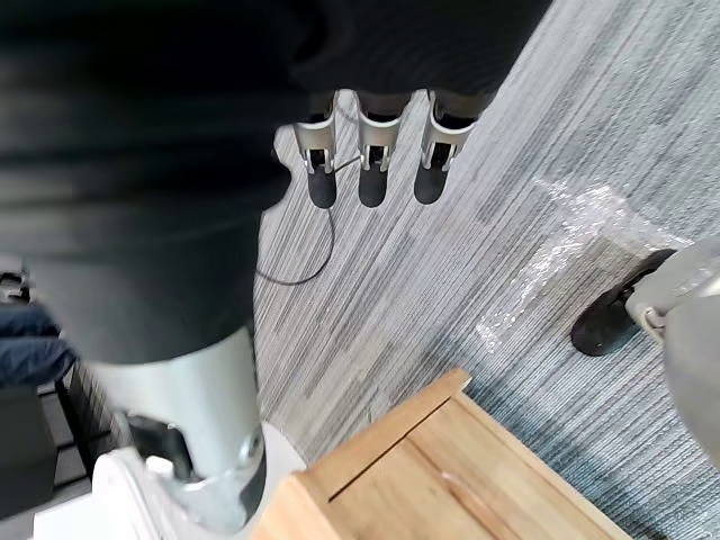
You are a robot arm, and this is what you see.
<question>Going by depth from the camera, is the spot at pixel 173,466 the nearer one relative to the spot at pixel 396,60? (Y/N)</question>
<answer>N</answer>
<question>Is the spot at pixel 450,498 nearer than 0.2 m to the camera or not? (Y/N)</question>
<answer>N</answer>
<question>Let me know the depth of the spot at pixel 655,21. [metres]</question>
<answer>0.47 m</answer>
<question>What is the Euclidean distance between the spot at pixel 680,503 and the spot at pixel 538,260, in metres?</question>
<answer>0.41 m</answer>
<question>How far from the camera would you say the spot at pixel 538,260 is, in metres?</question>
<answer>0.57 m</answer>
<question>what is distance of the spot at pixel 680,503 to the camera
[metres]</question>
<answer>0.49 m</answer>
